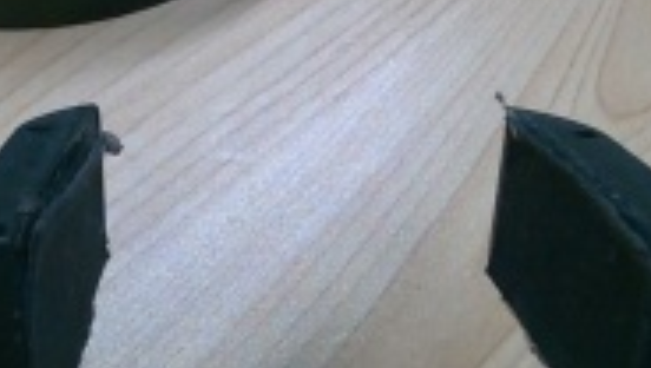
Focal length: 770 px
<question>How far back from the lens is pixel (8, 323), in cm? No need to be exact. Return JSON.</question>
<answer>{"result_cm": 7}</answer>
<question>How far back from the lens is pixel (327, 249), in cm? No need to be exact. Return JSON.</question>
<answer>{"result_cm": 16}</answer>
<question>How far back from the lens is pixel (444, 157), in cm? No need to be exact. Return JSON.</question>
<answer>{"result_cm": 17}</answer>
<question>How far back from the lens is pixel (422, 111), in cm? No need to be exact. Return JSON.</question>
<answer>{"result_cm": 18}</answer>
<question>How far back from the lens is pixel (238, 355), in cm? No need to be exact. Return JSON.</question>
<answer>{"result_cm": 14}</answer>
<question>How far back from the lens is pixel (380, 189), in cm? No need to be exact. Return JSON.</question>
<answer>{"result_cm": 16}</answer>
